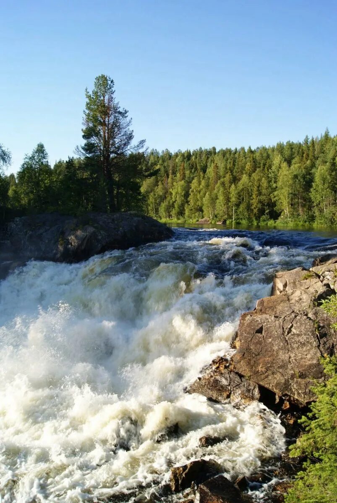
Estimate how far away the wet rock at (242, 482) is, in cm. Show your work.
Endpoints: (241, 476), (241, 491)
Real span ≈ 30.8 cm
Span in pixels = 491 − 476 = 15 px
Focal length ≈ 350 px
Depth = focal length × real span / span in pixels = 350 × 30.8 / 15 = 718.7 cm
